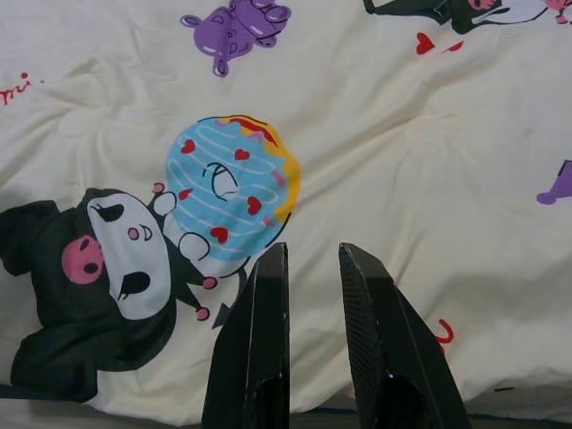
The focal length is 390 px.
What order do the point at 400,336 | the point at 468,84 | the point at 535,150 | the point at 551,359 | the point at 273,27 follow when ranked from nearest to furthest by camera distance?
the point at 400,336, the point at 551,359, the point at 535,150, the point at 468,84, the point at 273,27

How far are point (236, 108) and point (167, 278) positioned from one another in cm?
16.9

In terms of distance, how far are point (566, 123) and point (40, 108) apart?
1.549 ft

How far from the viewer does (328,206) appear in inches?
12.70

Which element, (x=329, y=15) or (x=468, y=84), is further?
(x=329, y=15)

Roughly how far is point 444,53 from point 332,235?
217mm

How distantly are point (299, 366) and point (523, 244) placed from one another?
186 mm

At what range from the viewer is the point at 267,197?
12.96 inches

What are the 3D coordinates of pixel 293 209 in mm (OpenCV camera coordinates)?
(6, -3, 324)

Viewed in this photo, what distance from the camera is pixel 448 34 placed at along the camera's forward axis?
0.390 metres

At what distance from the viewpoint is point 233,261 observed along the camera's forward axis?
313mm

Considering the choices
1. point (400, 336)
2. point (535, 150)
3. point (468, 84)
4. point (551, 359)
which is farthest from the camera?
point (468, 84)

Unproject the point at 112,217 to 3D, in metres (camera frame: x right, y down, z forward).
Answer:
(-0.145, 0.004, 0.332)

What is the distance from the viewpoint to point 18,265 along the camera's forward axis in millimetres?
326

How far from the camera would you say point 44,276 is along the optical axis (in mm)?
322

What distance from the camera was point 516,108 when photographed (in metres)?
0.337

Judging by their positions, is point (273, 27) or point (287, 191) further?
point (273, 27)

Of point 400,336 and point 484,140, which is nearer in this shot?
point 400,336

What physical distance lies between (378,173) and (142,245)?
0.202 m

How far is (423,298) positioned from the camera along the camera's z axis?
297mm

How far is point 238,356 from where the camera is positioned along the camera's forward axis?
0.071 m

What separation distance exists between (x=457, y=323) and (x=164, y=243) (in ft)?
0.760

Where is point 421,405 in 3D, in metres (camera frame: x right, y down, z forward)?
(0.022, 0.031, 0.064)
